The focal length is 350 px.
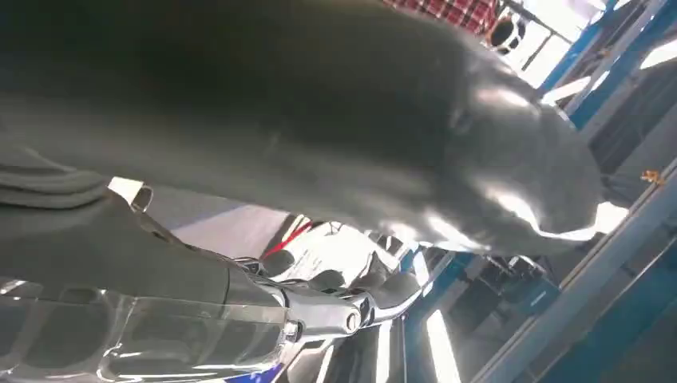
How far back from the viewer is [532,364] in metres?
1.97

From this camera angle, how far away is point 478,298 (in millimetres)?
3037

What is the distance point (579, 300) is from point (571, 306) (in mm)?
50

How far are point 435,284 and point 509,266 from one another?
5.272 ft

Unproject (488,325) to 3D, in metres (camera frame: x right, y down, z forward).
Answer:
(1.186, 1.046, 2.729)

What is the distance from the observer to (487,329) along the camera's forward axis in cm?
270.7

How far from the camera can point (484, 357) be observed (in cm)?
255.1

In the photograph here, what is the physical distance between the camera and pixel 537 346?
6.351 ft

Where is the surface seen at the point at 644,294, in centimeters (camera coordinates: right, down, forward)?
(136.1, 45.1, 152.3)

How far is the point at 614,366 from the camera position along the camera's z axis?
1589mm

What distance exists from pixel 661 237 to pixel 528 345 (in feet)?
2.83

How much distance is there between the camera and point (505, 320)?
2.60 metres

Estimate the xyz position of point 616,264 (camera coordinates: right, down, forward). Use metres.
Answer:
(1.424, 0.363, 1.751)

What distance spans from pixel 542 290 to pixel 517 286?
12.6 centimetres

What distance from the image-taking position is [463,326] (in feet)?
9.74

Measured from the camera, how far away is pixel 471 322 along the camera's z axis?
9.552ft
